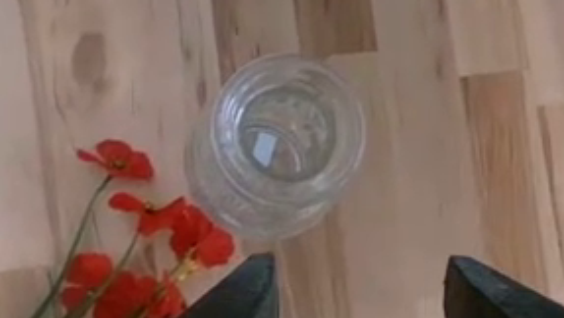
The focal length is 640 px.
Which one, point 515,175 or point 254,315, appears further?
point 515,175

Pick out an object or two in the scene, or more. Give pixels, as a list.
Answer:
- empty glass vase (282, 144)

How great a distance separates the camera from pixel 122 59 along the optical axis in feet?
1.103

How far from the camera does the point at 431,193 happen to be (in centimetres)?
34.7

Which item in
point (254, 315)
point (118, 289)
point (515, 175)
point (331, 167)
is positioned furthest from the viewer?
point (515, 175)

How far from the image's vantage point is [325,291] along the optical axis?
1.096 feet

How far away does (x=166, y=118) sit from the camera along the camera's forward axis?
335 millimetres

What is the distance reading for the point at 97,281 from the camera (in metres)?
0.317

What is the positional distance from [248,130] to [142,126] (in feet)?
0.462

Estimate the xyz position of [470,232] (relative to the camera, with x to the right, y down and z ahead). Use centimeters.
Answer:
(10.5, 4.1, 34.6)

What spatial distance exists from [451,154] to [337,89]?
0.159 metres

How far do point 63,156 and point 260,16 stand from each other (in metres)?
0.126

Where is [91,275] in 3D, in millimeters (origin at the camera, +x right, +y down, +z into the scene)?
(-94, 58, 318)

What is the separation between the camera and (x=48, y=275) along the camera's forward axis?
0.320 metres

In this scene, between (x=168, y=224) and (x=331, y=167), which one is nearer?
(x=331, y=167)

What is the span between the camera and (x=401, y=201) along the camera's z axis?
1.130 ft

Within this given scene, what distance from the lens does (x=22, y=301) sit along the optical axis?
1.040 feet

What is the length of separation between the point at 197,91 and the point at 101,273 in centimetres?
10.5
